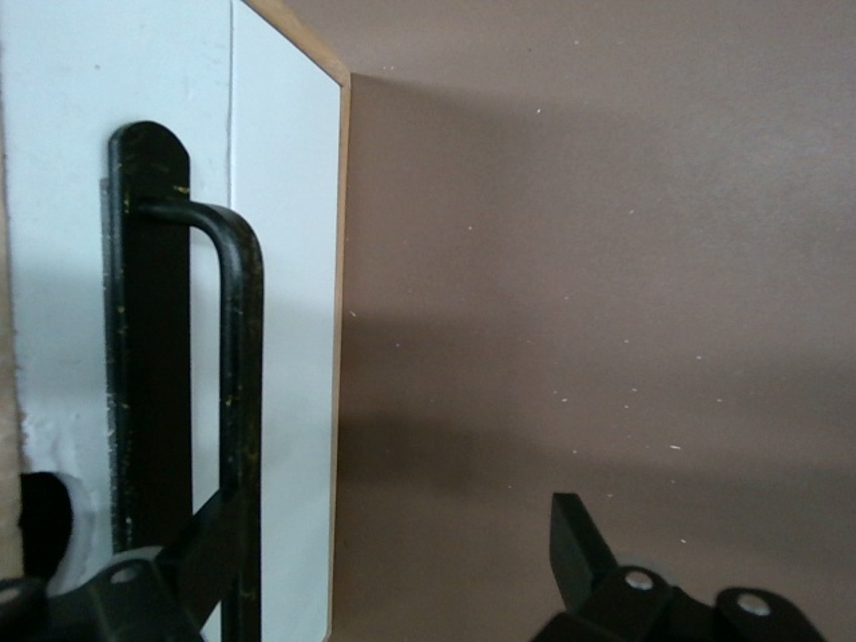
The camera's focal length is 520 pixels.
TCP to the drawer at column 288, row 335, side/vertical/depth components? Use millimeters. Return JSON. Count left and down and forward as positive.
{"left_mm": 57, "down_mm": -51, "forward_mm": 83}
